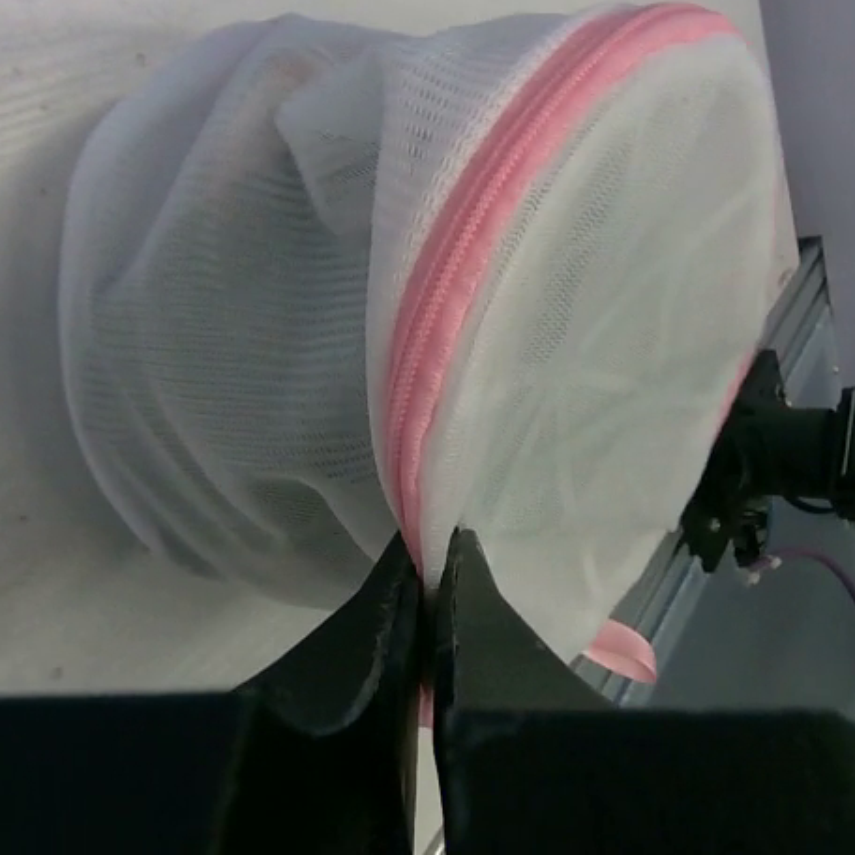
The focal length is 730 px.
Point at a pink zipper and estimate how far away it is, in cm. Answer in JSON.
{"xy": [599, 57], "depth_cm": 11.5}
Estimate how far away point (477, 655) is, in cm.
8.2
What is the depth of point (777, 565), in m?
0.609
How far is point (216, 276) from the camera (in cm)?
16.7
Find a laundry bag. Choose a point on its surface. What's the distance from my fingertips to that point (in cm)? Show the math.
Where the fingertips would meet: at (447, 531), depth ≈ 14.8 cm
Laundry bag: at (424, 287), depth ≈ 10.8 cm
Forward = object depth - fingertip depth = 10.8 - 14.8 = -4.0 cm
Right of the fingertips ≈ -0.1 cm
Down from the fingertips ≈ -4.3 cm
Distance = sqrt(forward^2 + right^2 + down^2) = sqrt((-4.0)^2 + (-0.1)^2 + (-4.3)^2) = 5.9 cm
